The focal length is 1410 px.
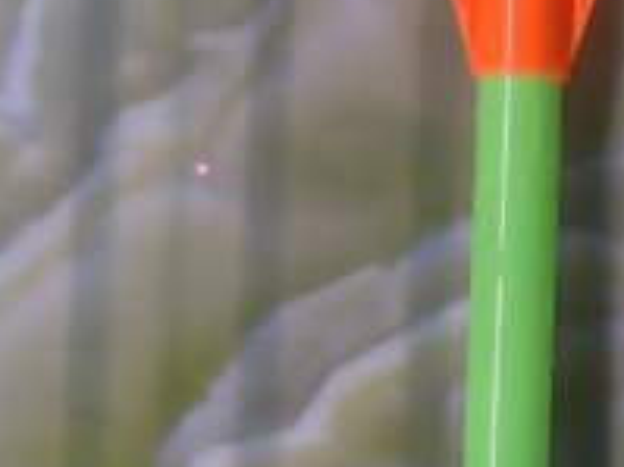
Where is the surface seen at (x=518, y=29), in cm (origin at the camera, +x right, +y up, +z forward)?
(4.5, 4.5, 31.0)

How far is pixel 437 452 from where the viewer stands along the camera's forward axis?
33.6 cm

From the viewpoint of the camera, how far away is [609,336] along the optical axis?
32.9 cm

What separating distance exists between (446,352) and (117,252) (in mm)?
81

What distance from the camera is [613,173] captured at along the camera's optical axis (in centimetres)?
32.8

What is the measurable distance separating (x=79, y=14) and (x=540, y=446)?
0.485ft

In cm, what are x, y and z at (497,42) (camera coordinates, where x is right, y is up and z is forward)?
(4.0, 4.2, 31.1)

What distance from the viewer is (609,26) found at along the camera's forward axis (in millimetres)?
328

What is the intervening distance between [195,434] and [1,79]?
0.311ft

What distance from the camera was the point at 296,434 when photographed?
1.119 ft

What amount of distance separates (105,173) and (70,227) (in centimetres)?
1.5

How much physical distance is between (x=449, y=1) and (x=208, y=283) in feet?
0.288

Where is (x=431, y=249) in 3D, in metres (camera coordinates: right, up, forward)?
(0.028, -0.004, 0.335)

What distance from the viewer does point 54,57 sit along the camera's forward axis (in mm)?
349

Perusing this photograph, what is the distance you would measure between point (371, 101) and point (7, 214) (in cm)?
8.9

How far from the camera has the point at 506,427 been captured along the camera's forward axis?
30.7cm

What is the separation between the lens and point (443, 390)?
13.20 inches

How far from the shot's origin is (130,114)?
34.6cm
